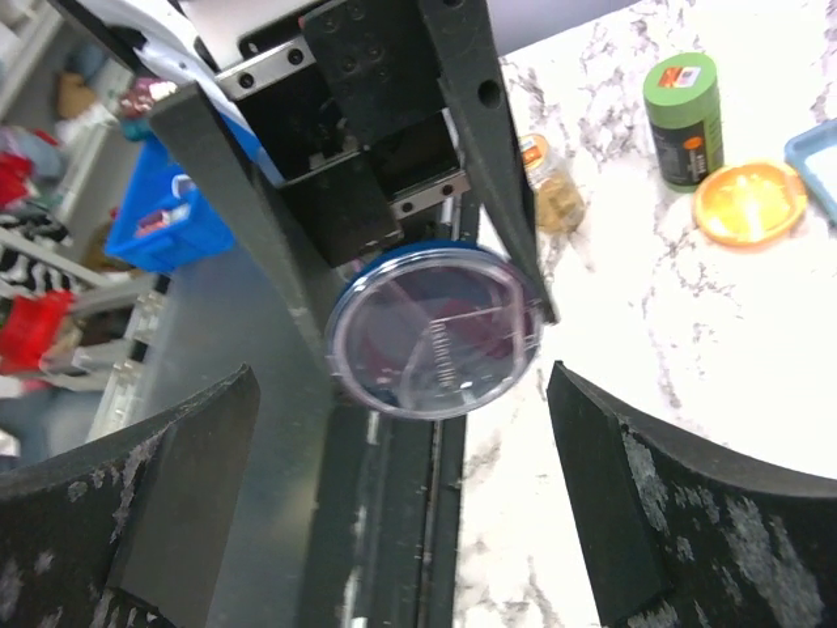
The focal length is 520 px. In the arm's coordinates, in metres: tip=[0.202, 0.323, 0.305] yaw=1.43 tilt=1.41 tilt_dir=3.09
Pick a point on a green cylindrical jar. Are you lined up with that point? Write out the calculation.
Green cylindrical jar: pixel (682, 94)
Spot straight below the gripper: (603, 515)
Gap right in the picture ≈ 0.123 m
Gap up in the picture ≈ 0.256 m
Picture right, in the arm's axes = (cos(yaw), sin(yaw)) = (cos(1.43), sin(1.43)) = (0.140, 0.990)
Picture up, in the arm's axes = (-sin(yaw), cos(yaw)) = (-0.990, 0.140)
Move = gap right · picture right + gap up · picture up = 0.123 · (0.140, 0.990) + 0.256 · (-0.990, 0.140) = (-0.236, 0.158) m
Target = tip + move = (0.202, 0.323) + (-0.236, 0.158) = (-0.034, 0.481) m
Length of the move = √((-0.236)² + 0.158²) = 0.284 m
Lined up (within 0.02 m)? 0.284 ≥ 0.02, so no
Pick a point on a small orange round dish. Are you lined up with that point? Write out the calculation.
Small orange round dish: pixel (748, 203)
Spot straight below the gripper: (603, 515)
Gap right in the picture ≈ 0.155 m
Gap up in the picture ≈ 0.216 m
Picture right, in the arm's axes = (cos(yaw), sin(yaw)) = (cos(1.43), sin(1.43)) = (0.140, 0.990)
Picture up, in the arm's axes = (-sin(yaw), cos(yaw)) = (-0.990, 0.140)
Move = gap right · picture right + gap up · picture up = 0.155 · (0.140, 0.990) + 0.216 · (-0.990, 0.140) = (-0.192, 0.184) m
Target = tip + move = (0.202, 0.323) + (-0.192, 0.184) = (0.010, 0.507) m
Length of the move = √((-0.192)² + 0.184²) = 0.266 m
Lined up (within 0.02 m)? 0.266 ≥ 0.02, so no
